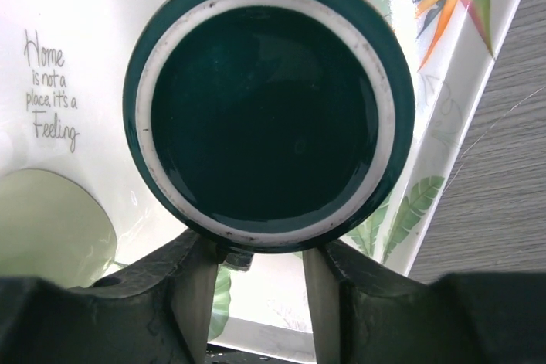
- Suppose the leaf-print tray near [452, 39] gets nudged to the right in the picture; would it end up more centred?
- no
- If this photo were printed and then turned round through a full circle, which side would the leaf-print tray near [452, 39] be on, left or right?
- right
